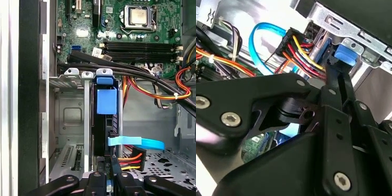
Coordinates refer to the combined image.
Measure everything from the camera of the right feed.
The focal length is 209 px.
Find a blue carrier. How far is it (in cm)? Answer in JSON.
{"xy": [349, 54], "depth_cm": 15.6}
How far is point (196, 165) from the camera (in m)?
0.067
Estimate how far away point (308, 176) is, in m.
0.069
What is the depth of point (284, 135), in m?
0.203
